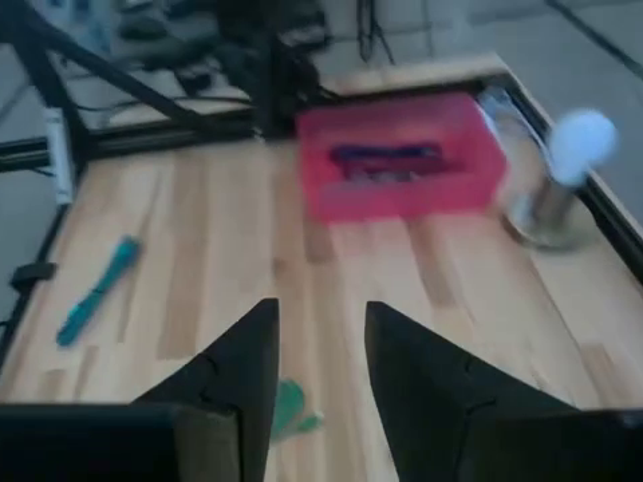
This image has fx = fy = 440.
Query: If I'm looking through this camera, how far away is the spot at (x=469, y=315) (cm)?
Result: About 47.9 centimetres
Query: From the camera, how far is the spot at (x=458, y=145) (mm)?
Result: About 665 millimetres
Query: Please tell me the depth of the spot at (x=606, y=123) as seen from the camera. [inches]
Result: About 17.6 inches
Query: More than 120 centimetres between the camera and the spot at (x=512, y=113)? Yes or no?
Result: No
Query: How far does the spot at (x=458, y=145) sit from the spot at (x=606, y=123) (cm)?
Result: About 23.1 centimetres
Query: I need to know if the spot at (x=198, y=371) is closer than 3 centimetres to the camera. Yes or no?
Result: No
